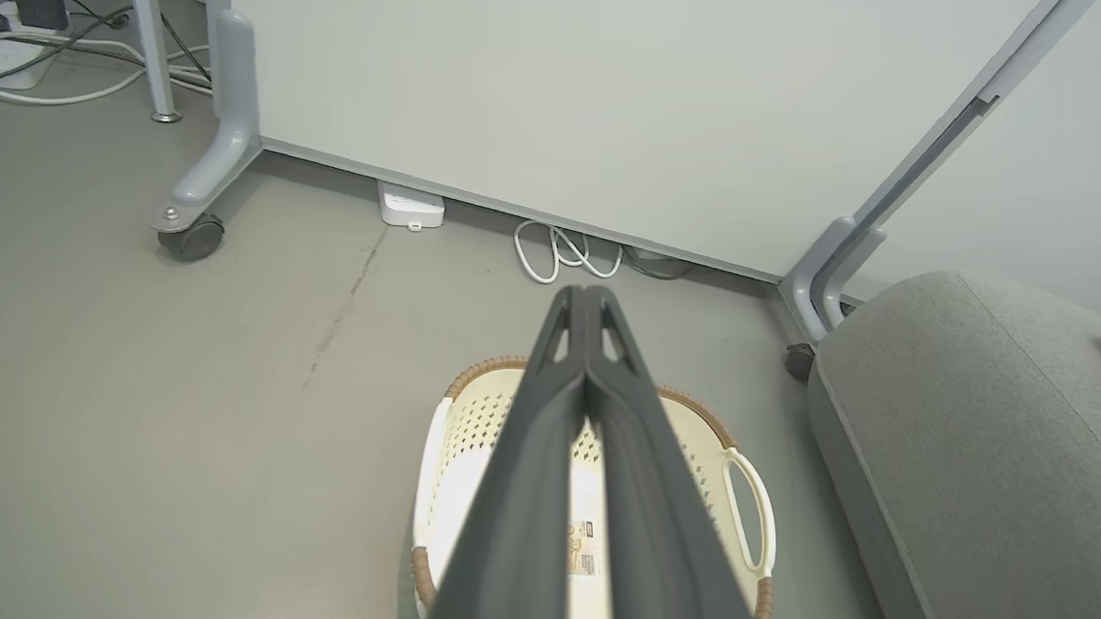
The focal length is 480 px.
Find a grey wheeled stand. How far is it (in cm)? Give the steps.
Position in the image: (191, 228)
Endpoints: (180, 257), (253, 41)
Span in pixels = sqrt((253 - 180)^2 + (257 - 41)^2) = 228 px
Real span ≈ 28.0 cm
Distance = focal length * real span / span in pixels = 480 * 28.0 / 228 = 58.9 cm
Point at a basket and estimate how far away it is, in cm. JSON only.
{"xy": [488, 380], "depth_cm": 44.8}
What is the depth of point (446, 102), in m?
0.643
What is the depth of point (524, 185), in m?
0.738
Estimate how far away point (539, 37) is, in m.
0.594
